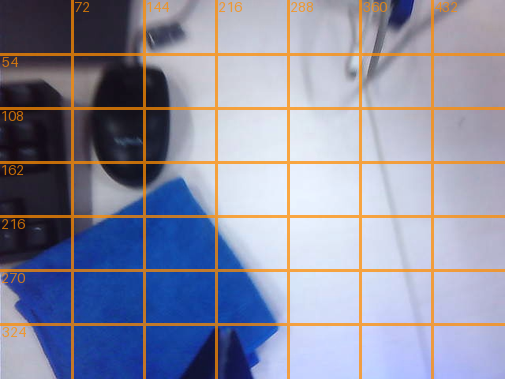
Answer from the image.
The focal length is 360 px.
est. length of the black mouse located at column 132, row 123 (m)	0.106
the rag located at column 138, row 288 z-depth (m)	0.274
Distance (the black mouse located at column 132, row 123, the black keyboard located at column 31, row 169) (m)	0.079
